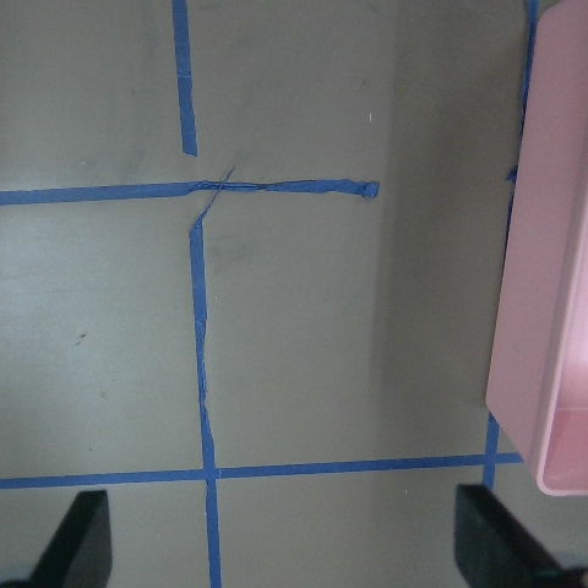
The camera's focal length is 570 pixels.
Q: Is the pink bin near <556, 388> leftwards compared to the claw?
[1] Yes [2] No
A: [2] No
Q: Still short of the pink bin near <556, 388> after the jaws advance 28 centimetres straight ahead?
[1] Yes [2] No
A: [2] No
